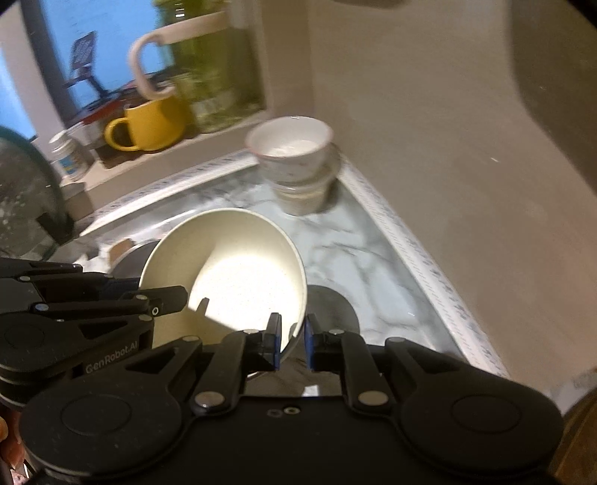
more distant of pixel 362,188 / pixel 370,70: pixel 362,188
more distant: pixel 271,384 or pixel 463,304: pixel 271,384
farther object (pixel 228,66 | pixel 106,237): pixel 106,237
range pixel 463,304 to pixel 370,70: 25.6 centimeters
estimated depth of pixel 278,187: 36.7 centimeters
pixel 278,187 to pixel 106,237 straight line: 31.6 centimeters
